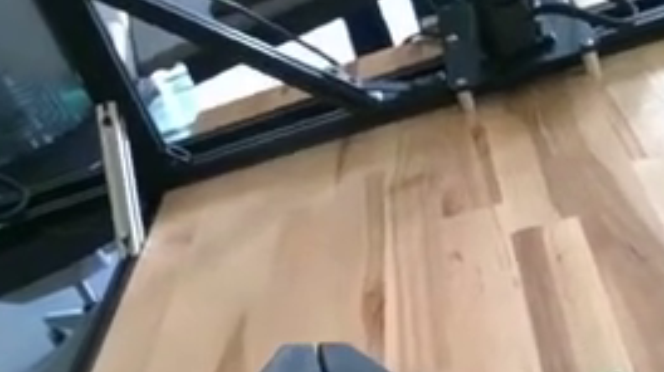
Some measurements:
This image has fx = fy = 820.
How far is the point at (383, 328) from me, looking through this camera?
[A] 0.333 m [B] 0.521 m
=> [B]
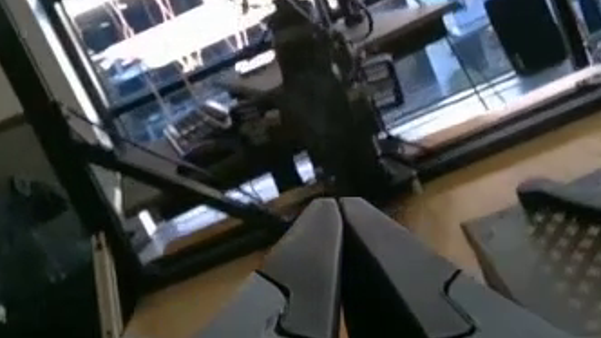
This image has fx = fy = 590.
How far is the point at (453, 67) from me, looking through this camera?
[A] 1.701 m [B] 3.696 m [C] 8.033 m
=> [B]
